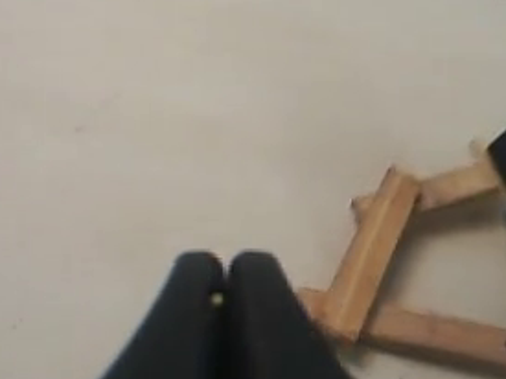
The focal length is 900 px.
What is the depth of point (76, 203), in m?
0.378
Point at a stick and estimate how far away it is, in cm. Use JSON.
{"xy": [359, 276], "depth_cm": 37.4}
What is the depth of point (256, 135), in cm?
46.2
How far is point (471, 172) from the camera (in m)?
0.455
